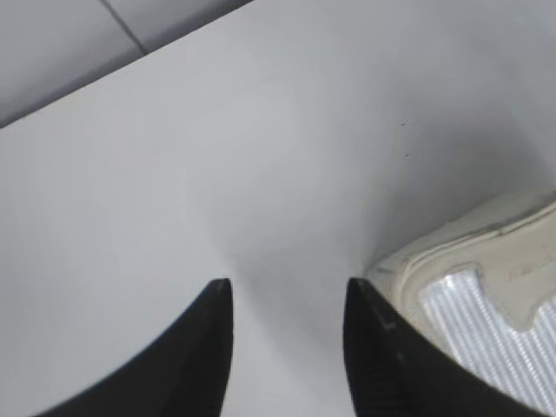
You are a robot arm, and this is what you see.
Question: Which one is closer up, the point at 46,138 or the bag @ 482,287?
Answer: The bag @ 482,287 sits closer.

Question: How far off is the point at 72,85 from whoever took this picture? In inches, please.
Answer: The camera is 19.9 in from the point at 72,85.

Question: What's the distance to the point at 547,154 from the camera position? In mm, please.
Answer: Approximately 414 mm.

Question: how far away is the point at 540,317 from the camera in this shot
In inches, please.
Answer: It's roughly 10.3 in from the lens.

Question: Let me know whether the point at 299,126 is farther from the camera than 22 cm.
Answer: Yes.

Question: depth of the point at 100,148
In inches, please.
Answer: Close to 17.4 in.

